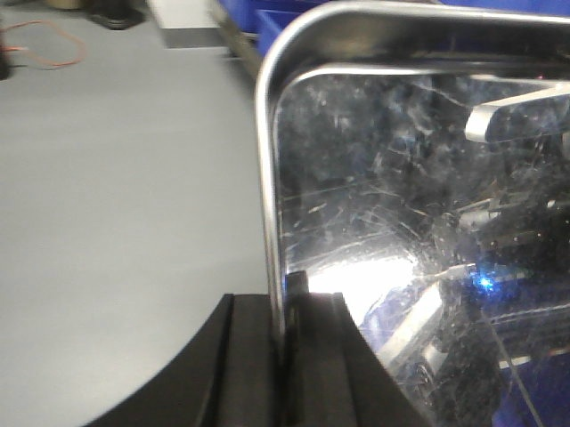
please estimate depth for the shiny silver tray near x=401, y=204
[a] 17.2 cm [b] 10.2 cm [c] 6.1 cm [d] 28.9 cm
a
the spot at pixel x=213, y=243 further from lens than the spot at pixel x=92, y=178
[a] Yes [b] No
b
Is the spot at pixel x=111, y=223 less than 200 cm out from the lens?
[a] No [b] Yes
b
Determine the distance from the spot at pixel x=92, y=178 to the shiny silver tray near x=401, y=204.
[a] 159.8 cm [b] 79.8 cm [c] 320.1 cm
a
how far apart the spot at pixel x=111, y=223 and the spot at pixel x=521, y=112
[a] 124.5 cm [b] 79.2 cm
a
Let me know the depth of the spot at pixel x=153, y=132.
[a] 75.5 cm [b] 164.0 cm [c] 356.0 cm [d] 772.9 cm
b
Find the distance between the spot at pixel x=452, y=89 and the camera.
[a] 18.1 cm [b] 32.0 cm
a
what is distance of the spot at pixel x=521, y=112 to the camera
[a] 19.3 cm [b] 11.6 cm
a
